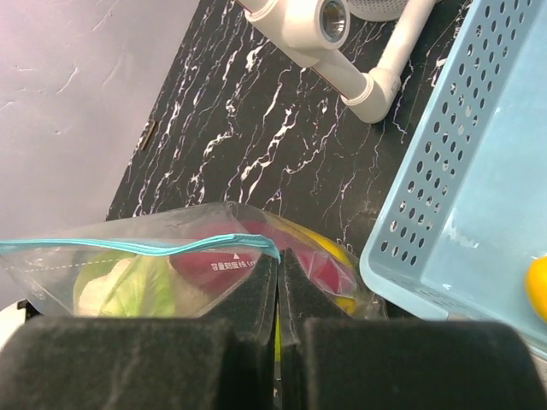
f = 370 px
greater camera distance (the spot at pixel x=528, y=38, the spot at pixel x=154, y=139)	The spot at pixel x=154, y=139
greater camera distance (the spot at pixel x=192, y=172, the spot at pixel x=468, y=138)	The spot at pixel x=192, y=172
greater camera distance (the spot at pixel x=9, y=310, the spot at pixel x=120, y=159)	The spot at pixel x=120, y=159
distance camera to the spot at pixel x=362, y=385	3cm
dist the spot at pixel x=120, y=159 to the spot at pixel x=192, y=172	27cm
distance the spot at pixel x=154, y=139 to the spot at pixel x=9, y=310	37cm
